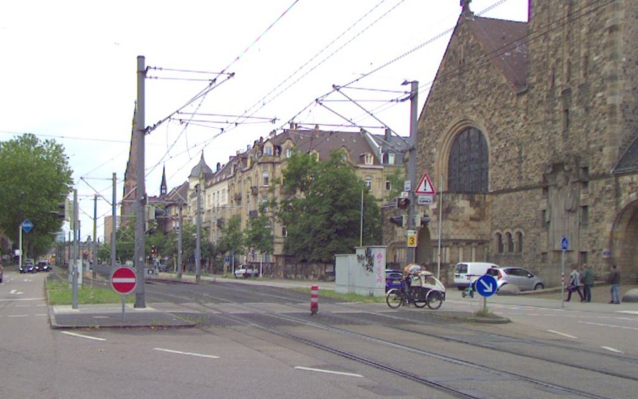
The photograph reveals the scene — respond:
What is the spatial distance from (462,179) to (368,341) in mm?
45366

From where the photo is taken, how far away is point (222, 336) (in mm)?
12352

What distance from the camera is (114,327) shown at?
43.7ft

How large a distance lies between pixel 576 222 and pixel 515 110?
380 inches

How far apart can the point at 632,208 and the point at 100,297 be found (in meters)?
31.9

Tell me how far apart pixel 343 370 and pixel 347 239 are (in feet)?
174

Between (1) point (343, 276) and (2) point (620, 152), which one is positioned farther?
(2) point (620, 152)

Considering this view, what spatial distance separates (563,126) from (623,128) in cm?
404

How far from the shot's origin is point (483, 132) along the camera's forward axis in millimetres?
54012

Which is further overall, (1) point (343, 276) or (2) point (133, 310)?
(1) point (343, 276)

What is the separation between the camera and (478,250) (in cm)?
5065

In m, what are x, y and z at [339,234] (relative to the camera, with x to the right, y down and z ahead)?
(1.73, 3.27, 62.39)

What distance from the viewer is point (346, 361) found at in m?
9.68

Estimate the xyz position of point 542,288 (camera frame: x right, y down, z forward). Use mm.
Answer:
(12258, 4961, 39544)

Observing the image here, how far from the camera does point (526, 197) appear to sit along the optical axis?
48346 millimetres

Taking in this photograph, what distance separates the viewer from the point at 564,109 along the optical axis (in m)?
45.9

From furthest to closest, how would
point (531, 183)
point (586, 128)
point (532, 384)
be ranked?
point (531, 183)
point (586, 128)
point (532, 384)

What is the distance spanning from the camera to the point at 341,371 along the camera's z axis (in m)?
8.63

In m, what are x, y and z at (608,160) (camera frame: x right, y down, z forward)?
(16.49, -1.98, 42.54)

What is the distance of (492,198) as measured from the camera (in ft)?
168

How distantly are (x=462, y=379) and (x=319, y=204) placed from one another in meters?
55.8

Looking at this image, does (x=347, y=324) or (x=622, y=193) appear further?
(x=622, y=193)

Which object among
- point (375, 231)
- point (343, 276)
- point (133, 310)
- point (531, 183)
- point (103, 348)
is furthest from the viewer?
point (375, 231)
